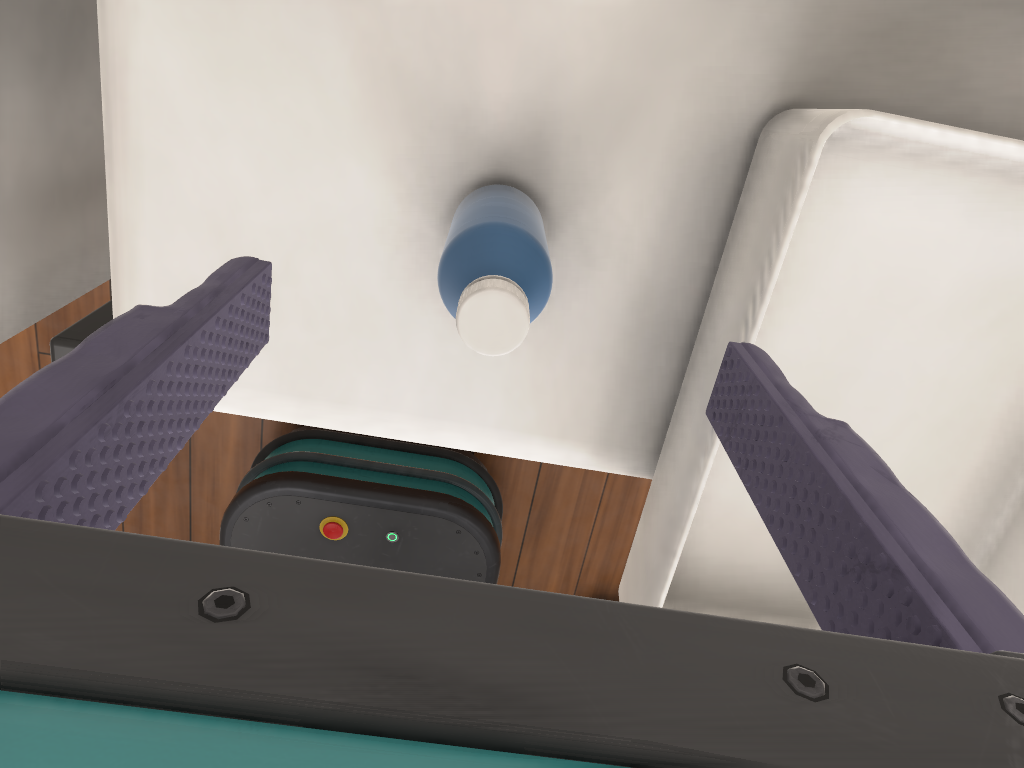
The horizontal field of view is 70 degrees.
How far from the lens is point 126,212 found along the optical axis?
13.74 inches

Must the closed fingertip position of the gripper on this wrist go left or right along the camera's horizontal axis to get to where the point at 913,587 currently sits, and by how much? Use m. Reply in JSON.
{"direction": "right", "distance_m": 0.066}

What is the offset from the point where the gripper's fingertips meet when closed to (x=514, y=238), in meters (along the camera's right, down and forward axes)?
(0.005, -0.040, 0.053)

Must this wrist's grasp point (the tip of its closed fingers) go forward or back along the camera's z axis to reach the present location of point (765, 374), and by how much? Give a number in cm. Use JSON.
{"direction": "back", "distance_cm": 2.0}

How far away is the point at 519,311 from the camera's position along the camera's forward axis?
23.1 centimetres

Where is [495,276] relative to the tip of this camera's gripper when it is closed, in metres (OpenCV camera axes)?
(-0.002, -0.023, 0.031)

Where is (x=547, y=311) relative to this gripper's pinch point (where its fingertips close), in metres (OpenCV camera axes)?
(0.022, -0.024, 0.160)

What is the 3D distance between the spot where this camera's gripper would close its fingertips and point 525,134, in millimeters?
161

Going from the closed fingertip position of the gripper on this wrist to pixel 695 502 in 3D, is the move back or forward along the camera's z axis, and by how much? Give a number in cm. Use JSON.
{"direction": "forward", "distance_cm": 11.4}

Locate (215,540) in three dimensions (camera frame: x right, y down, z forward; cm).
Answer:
(-63.5, 33.5, 155.4)

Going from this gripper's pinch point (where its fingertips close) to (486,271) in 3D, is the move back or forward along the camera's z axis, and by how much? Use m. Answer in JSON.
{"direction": "forward", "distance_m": 0.041}

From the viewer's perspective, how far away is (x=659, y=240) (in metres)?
0.353

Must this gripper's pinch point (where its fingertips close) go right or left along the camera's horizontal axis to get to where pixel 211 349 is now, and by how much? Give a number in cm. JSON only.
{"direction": "left", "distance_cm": 6.3}

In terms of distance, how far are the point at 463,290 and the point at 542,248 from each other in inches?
1.46

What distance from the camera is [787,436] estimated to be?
0.534 feet

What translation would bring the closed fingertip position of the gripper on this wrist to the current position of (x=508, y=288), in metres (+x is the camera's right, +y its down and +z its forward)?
(0.003, -0.018, 0.024)

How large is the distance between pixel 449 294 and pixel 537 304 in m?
0.032

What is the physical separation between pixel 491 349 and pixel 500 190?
0.379 ft

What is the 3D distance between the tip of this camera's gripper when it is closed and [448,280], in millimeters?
64

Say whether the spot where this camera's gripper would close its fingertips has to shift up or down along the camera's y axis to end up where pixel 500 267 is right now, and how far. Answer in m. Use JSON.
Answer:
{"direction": "up", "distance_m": 0.028}
